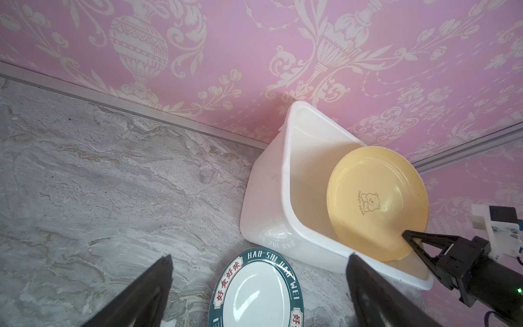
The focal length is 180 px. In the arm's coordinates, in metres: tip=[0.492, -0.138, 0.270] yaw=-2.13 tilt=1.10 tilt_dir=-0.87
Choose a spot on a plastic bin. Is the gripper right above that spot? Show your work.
Plastic bin: pixel (284, 220)
Spot straight below the gripper: (173, 275)
Gap right in the image ~ 0.087 m
Gap up in the image ~ 0.052 m
Image right, in the arm's axes = (cos(yaw), sin(yaw)) = (cos(-2.13), sin(-2.13)) = (-0.531, -0.848)
Image up, in the arm's axes = (-sin(yaw), cos(yaw)) = (0.848, -0.531)
Move = gap right * image right + gap up * image up = 0.087 * (-0.531, -0.848) + 0.052 * (0.848, -0.531) = (-0.002, -0.101) m
Target = tip + move = (0.492, -0.138) + (-0.002, -0.101) = (0.490, -0.239) m
Distance to move = sqrt((-0.002)**2 + (-0.101)**2) = 0.101 m
Lined up (within 0.02 m)? 0.101 >= 0.02, so no
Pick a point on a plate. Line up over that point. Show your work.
Plate: pixel (257, 294)
Spot straight below the gripper: (173, 275)
Gap right in the image ~ 0.145 m
Gap up in the image ~ -0.026 m
Image right, in the arm's axes = (cos(yaw), sin(yaw)) = (cos(-2.13), sin(-2.13)) = (-0.531, -0.848)
Image up, in the arm's axes = (-sin(yaw), cos(yaw)) = (0.848, -0.531)
Move = gap right * image right + gap up * image up = 0.145 * (-0.531, -0.848) + (-0.026) * (0.848, -0.531) = (-0.099, -0.109) m
Target = tip + move = (0.492, -0.138) + (-0.099, -0.109) = (0.393, -0.247) m
Distance to move = sqrt((-0.099)**2 + (-0.109)**2) = 0.147 m
Lined up before moving (within 0.02 m)? 0.147 >= 0.02, so no
